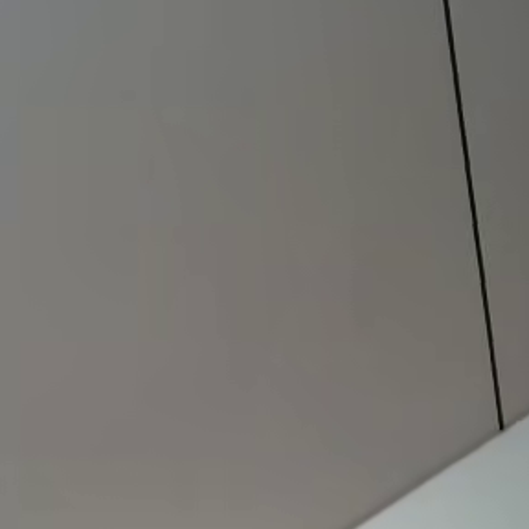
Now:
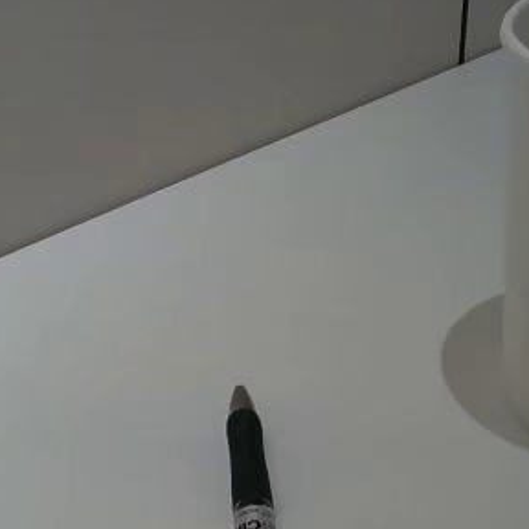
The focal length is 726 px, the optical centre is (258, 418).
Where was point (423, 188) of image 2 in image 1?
out of view
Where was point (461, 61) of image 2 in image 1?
[502, 428]
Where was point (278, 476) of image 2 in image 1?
out of view
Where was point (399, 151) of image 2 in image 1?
out of view
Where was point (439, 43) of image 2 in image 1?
[480, 423]
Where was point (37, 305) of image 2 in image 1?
out of view
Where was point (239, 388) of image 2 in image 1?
out of view
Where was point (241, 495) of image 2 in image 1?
out of view
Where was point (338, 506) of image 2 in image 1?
out of view
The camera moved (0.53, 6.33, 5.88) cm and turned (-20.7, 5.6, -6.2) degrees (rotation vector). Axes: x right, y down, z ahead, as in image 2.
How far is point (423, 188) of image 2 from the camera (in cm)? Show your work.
Same point in image 1: out of view, so can't triangulate
Estimated depth ≈ 35.6 cm
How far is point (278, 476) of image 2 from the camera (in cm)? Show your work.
Same point in image 1: out of view, so can't triangulate
Estimated depth ≈ 23.7 cm
